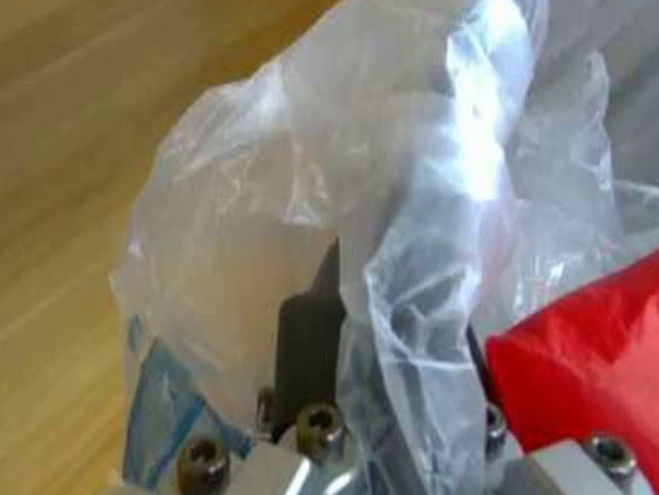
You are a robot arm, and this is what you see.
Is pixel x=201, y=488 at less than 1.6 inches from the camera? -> Nope
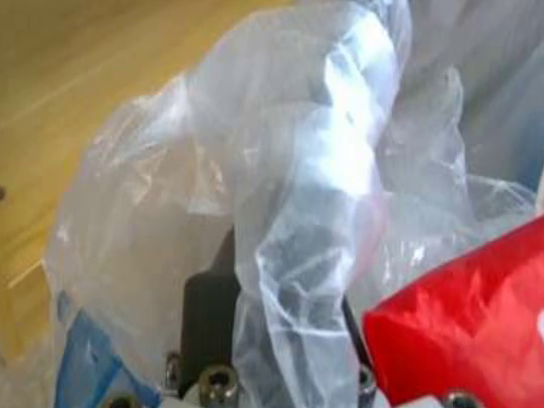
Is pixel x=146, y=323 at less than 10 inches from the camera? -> Yep
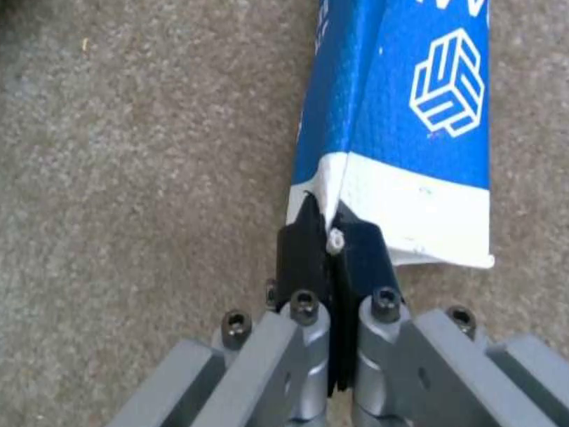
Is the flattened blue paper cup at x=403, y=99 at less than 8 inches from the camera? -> Yep
